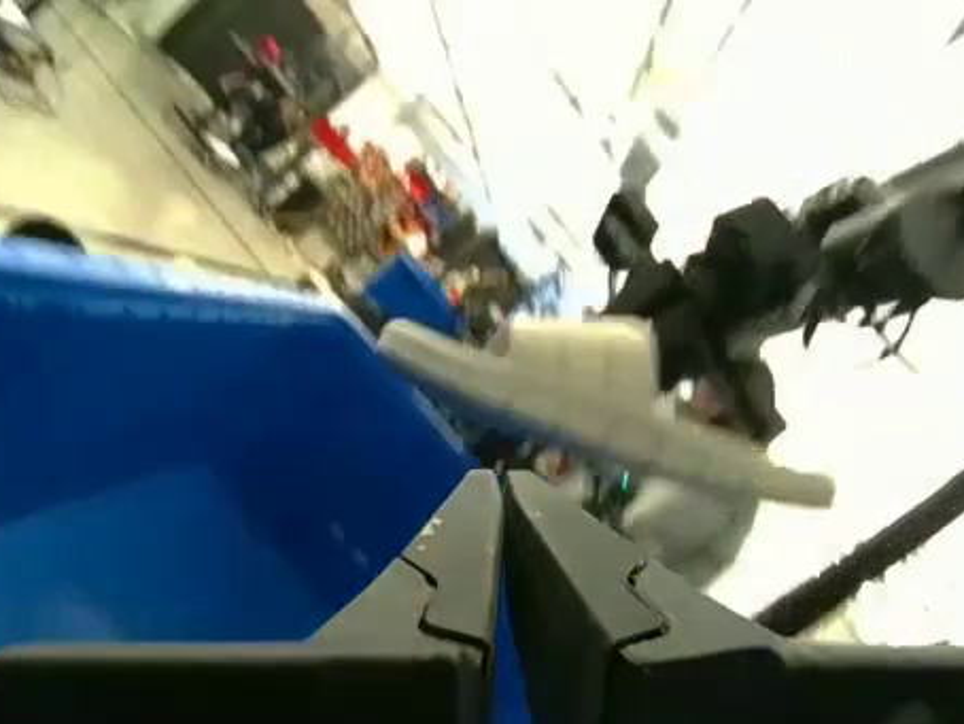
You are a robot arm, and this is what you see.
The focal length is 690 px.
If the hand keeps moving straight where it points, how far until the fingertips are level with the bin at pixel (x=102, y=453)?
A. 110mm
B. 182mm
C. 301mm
C
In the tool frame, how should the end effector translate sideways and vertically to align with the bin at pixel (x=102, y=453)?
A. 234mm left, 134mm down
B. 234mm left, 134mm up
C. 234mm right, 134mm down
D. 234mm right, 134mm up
A
